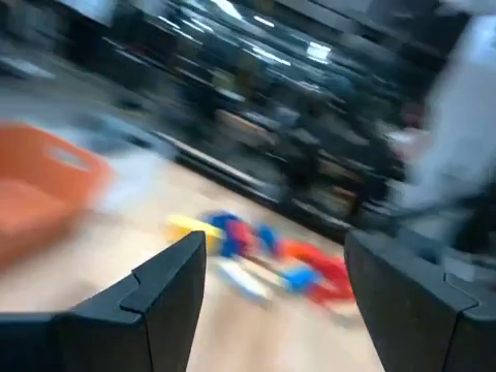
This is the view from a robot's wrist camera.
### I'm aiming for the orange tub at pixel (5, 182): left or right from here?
Left

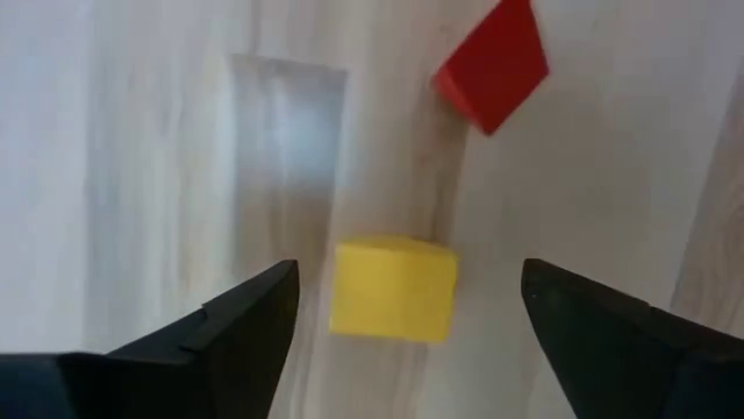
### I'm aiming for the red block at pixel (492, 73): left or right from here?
Right

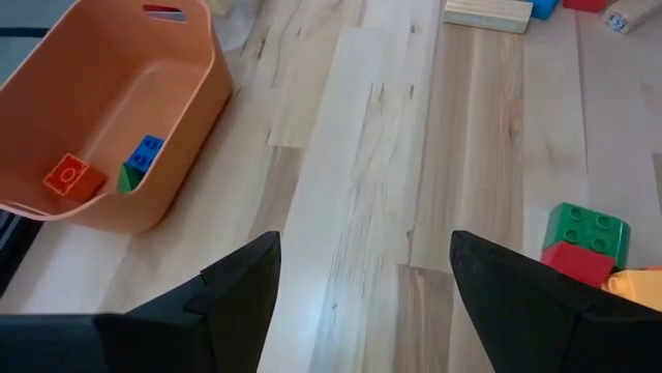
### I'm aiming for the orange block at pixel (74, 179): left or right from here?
Left

